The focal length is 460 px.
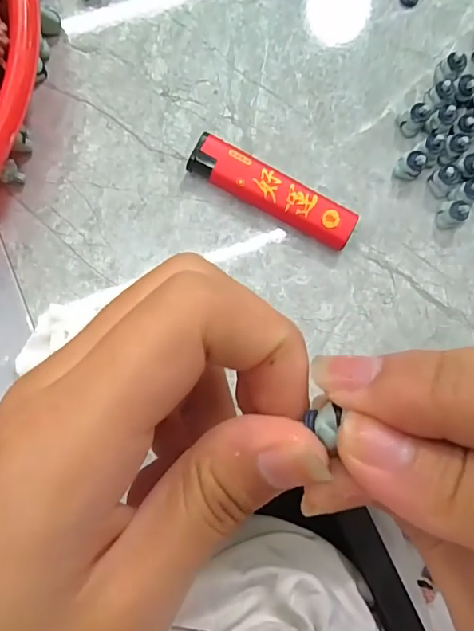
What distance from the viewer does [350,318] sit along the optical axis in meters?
0.21

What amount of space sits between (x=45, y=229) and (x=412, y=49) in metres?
0.19

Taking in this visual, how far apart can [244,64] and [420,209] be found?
10.7 cm

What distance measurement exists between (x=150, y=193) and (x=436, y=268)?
0.14 meters

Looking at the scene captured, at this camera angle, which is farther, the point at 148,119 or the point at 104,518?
the point at 148,119

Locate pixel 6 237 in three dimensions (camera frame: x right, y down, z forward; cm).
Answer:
(-10.1, -3.4, 20.2)

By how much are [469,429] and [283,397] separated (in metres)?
0.04

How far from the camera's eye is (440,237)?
0.22 metres

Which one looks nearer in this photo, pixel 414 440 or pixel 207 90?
pixel 414 440

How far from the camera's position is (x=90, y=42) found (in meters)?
0.21

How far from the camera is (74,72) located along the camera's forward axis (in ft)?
0.69

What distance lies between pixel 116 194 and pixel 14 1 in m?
0.08

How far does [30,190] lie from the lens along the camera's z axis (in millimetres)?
205

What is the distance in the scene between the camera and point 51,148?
20.6cm

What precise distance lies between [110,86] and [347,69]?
0.11m

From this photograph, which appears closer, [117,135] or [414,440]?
[414,440]

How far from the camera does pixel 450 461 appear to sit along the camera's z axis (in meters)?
0.08

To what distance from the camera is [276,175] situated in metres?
0.20

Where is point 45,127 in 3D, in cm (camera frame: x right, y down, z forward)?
(-8.6, -8.4, 20.7)

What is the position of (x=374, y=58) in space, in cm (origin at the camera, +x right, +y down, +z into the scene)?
(6.6, -12.4, 22.2)

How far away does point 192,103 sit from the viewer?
214 mm
